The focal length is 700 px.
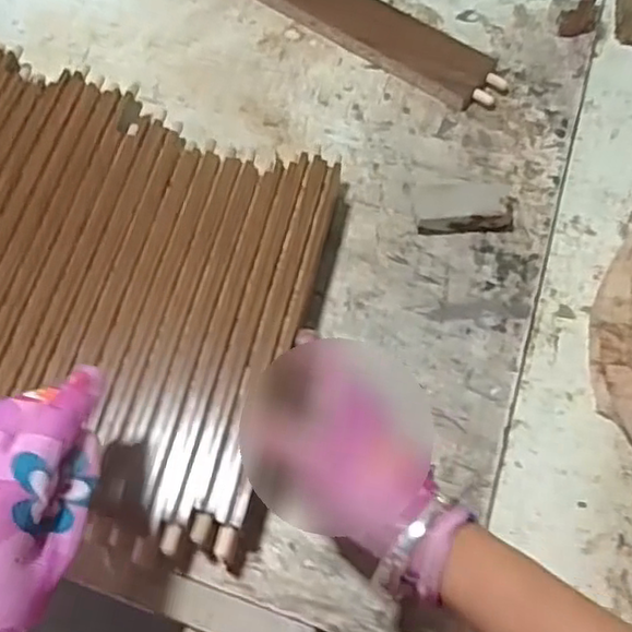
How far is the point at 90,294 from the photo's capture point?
17.83 inches

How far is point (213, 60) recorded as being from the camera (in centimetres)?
59.9

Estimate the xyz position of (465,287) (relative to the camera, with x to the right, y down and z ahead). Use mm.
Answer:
(107, -21, 513)

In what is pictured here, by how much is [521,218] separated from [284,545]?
296 millimetres

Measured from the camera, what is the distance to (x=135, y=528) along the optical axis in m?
0.40

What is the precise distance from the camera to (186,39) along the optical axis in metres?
0.61

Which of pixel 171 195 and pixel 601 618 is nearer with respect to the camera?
pixel 601 618

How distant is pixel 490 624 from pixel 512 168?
0.36 meters

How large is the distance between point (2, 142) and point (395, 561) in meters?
0.40

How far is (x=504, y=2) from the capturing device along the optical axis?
632mm

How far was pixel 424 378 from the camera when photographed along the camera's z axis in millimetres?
486

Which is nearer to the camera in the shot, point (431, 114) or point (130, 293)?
point (130, 293)

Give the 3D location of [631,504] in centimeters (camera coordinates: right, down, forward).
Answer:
(20.3, 12.2, 47.1)

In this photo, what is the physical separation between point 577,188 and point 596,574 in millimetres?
292

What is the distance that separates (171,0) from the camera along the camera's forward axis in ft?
2.05

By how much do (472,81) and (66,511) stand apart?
0.46 m

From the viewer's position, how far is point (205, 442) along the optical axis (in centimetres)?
41.2

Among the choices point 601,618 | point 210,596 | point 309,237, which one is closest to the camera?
point 601,618

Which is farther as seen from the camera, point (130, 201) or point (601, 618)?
point (130, 201)

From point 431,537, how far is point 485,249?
0.841 ft

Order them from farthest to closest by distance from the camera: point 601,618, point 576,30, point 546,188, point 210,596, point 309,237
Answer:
point 576,30
point 546,188
point 309,237
point 210,596
point 601,618

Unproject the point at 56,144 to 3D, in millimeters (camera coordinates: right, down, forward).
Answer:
(-192, -127, 501)

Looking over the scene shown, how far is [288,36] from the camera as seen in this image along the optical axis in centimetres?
61.1
